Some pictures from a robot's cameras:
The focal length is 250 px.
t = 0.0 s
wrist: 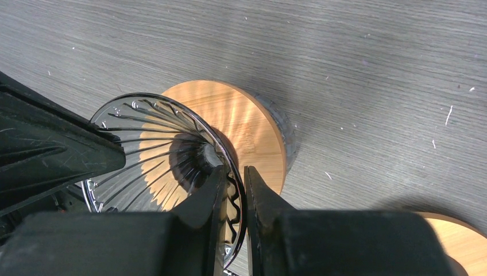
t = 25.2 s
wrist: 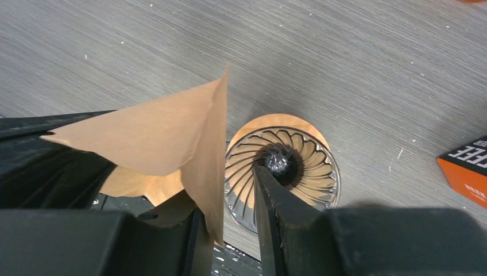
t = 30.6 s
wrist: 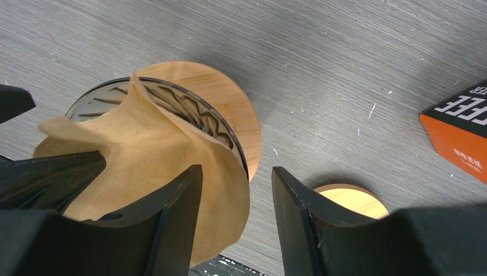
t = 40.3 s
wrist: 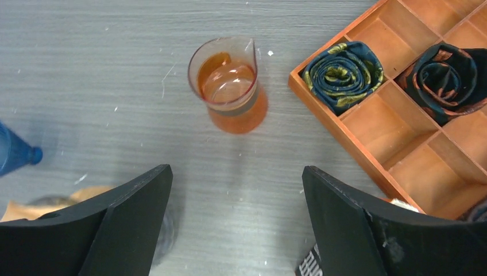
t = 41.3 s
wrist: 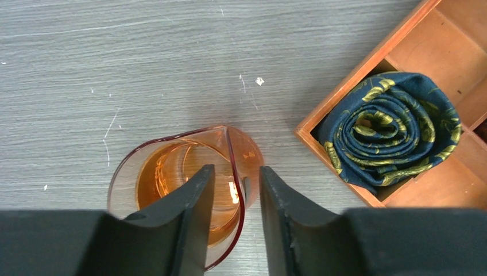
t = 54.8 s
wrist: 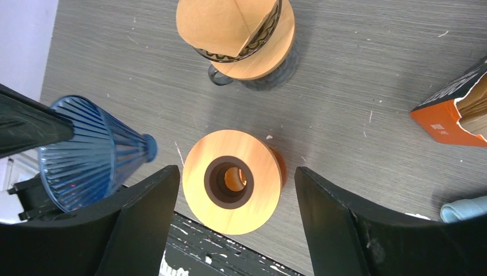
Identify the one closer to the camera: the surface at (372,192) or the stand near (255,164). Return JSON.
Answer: {"result": "stand near (255,164)"}
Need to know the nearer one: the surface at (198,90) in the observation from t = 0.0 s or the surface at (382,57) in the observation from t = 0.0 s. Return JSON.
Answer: {"result": "surface at (198,90) in the observation from t = 0.0 s"}
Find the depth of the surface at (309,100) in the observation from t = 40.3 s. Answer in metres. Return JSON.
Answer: {"result_m": 0.333}
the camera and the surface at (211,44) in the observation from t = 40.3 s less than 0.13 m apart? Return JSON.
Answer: {"result": false}
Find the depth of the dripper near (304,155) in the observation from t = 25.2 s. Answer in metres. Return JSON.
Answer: {"result_m": 0.251}
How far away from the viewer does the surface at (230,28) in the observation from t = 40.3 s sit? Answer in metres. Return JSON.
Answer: {"result_m": 0.396}
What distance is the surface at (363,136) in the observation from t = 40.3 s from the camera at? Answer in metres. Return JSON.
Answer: {"result_m": 0.345}
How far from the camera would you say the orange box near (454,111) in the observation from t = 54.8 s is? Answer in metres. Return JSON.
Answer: {"result_m": 0.223}
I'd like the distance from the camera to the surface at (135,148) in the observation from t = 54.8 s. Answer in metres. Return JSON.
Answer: {"result_m": 0.209}
